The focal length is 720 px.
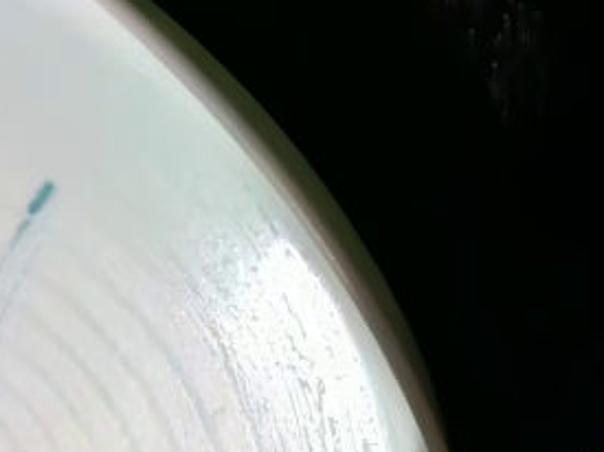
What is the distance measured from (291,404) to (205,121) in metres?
0.044

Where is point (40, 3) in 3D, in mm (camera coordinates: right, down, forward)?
(-35, -30, 109)

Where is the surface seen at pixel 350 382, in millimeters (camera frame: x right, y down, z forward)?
(7, 23, 105)

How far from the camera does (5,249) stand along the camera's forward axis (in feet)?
0.416

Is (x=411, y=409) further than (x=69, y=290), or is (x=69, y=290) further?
(x=69, y=290)

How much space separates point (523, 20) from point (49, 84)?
71 millimetres

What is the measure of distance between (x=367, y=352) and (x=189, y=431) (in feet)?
0.125

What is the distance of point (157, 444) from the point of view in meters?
0.126

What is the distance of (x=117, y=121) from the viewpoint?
4.29 inches

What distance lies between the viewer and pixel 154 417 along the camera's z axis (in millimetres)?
124

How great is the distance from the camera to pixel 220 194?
0.343 ft

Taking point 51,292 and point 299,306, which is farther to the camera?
point 51,292

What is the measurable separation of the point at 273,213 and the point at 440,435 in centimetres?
3.9

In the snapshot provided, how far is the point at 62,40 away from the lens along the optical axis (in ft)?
0.359

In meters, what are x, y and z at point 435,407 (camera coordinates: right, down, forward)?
(0.019, 0.026, 0.100)

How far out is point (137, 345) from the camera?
12.1cm

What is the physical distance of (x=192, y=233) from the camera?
109mm

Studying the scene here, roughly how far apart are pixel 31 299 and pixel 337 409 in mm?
55

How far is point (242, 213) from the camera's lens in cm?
10.4
